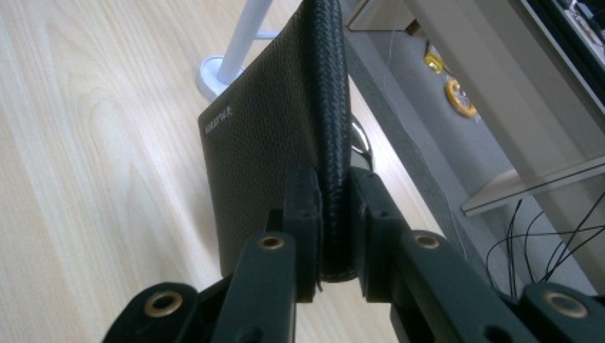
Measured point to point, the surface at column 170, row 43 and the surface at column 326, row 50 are thirty-one centimetres apart.
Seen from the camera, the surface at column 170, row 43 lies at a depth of thirty-five centimetres.
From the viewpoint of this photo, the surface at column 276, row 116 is thirteen centimetres away.
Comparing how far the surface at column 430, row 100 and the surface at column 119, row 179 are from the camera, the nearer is the surface at column 119, row 179.
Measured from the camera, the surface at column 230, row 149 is seventeen centimetres away.
